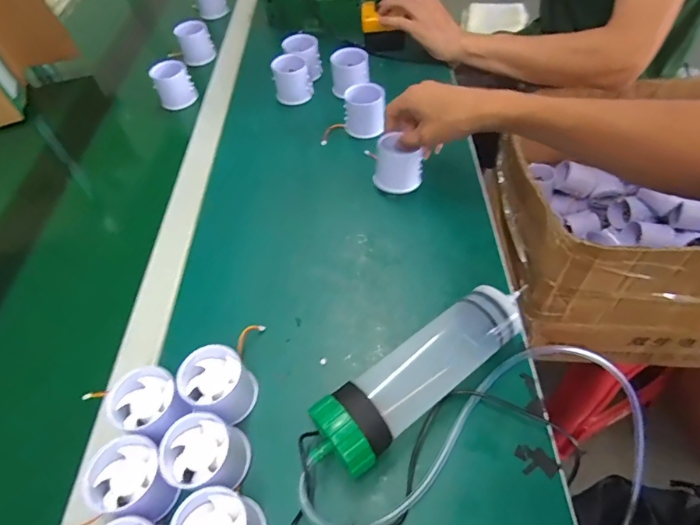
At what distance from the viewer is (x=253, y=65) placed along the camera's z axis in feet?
2.43

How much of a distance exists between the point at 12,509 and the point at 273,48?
76.3cm

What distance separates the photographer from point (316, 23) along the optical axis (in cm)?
78.1

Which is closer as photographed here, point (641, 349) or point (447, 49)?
point (641, 349)

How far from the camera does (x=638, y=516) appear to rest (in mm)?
412

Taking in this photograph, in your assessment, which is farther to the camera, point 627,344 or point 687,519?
point 627,344

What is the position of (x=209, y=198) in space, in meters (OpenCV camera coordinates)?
(-0.178, -0.081, 0.561)

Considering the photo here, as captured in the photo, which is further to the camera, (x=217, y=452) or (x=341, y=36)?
(x=341, y=36)

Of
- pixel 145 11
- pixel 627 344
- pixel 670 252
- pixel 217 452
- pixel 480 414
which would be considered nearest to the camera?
pixel 217 452

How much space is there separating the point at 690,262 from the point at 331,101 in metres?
0.50

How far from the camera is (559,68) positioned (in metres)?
0.62

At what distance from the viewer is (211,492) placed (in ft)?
1.04

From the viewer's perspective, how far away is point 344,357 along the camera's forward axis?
41.7cm

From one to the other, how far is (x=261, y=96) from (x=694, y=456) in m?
1.12

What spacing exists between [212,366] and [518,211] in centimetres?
44.2

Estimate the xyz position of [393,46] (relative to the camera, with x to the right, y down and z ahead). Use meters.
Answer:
(0.072, -0.359, 0.736)

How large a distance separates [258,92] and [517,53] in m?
0.39

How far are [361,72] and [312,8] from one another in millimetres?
217

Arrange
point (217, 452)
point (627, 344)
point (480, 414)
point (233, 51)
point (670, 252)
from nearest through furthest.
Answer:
point (217, 452) < point (480, 414) < point (670, 252) < point (627, 344) < point (233, 51)

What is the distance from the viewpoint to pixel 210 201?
22.00 inches

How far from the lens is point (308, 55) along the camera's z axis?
673mm

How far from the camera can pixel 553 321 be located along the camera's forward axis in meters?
0.58

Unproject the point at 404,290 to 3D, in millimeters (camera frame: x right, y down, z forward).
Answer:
(56, 29, 457)
